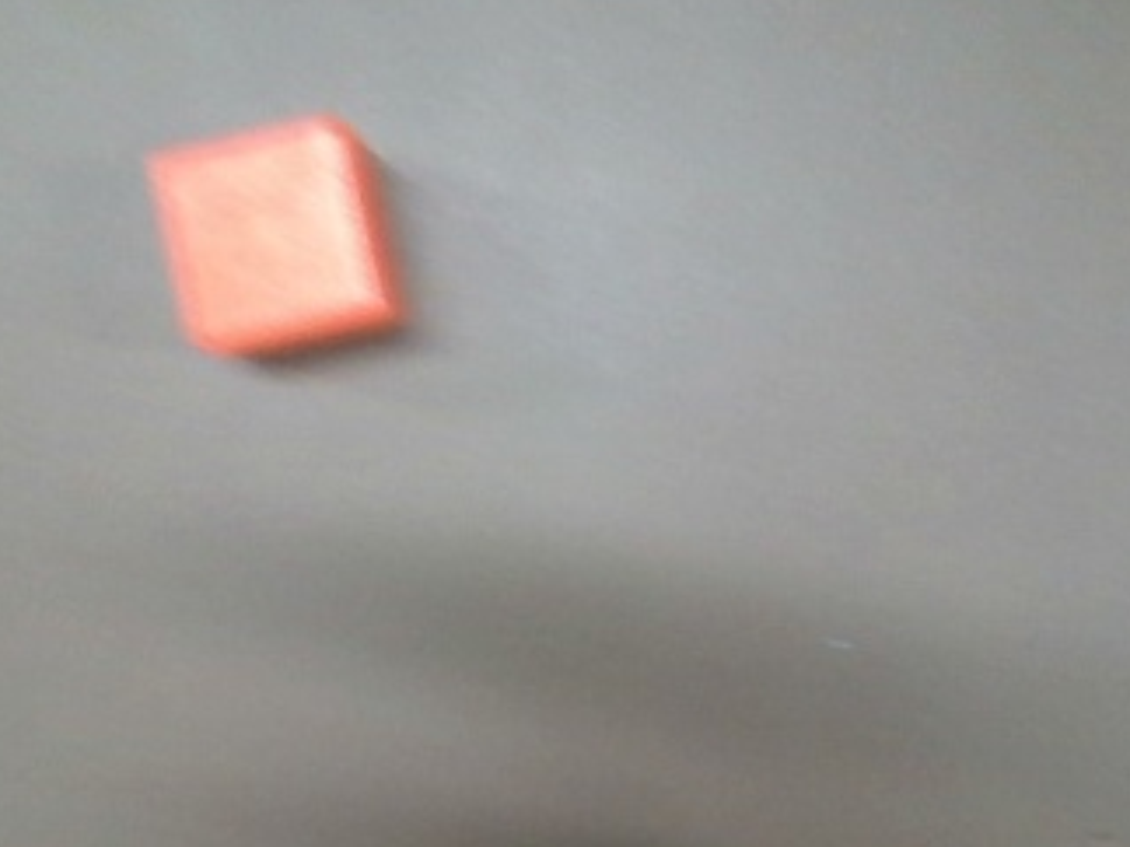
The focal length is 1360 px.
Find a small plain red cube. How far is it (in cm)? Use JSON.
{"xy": [274, 215], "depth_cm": 33.7}
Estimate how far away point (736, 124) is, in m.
0.376
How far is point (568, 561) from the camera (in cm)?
39.5
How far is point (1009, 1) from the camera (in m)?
0.367
